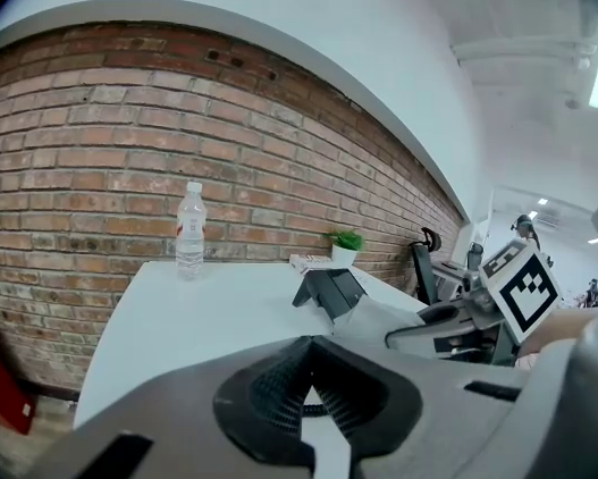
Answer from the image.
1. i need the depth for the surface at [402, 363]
2.2 inches.
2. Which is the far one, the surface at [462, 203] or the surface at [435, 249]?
The surface at [462, 203].
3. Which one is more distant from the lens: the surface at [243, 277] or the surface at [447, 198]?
The surface at [447, 198].
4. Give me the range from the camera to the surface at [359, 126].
25.9 inches.
